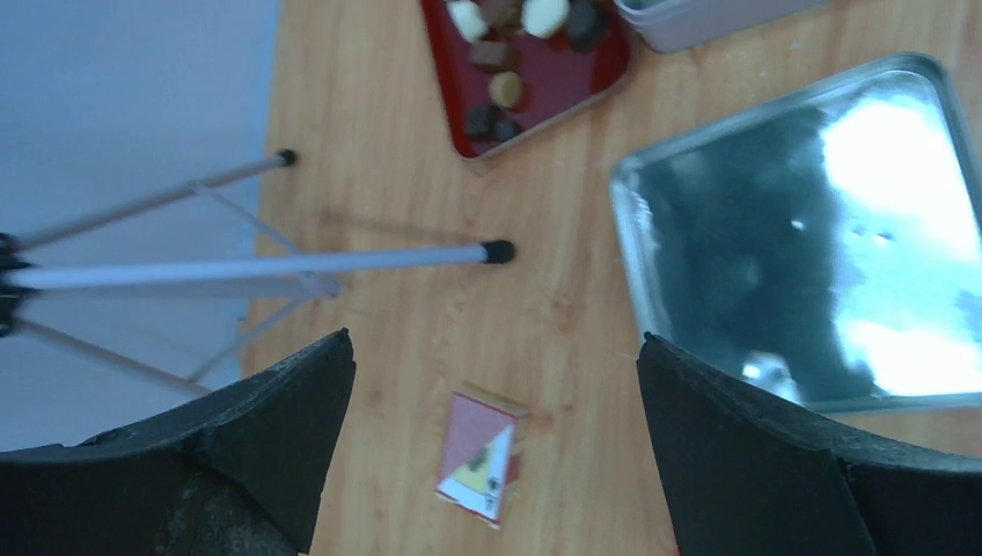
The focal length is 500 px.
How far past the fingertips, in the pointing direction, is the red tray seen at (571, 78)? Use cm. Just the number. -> 27.8
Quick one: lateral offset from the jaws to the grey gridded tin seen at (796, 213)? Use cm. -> right 17.7
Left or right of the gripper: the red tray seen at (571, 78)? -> right
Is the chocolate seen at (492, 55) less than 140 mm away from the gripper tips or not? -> No.
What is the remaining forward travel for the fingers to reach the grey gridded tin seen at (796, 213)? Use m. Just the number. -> 0.139
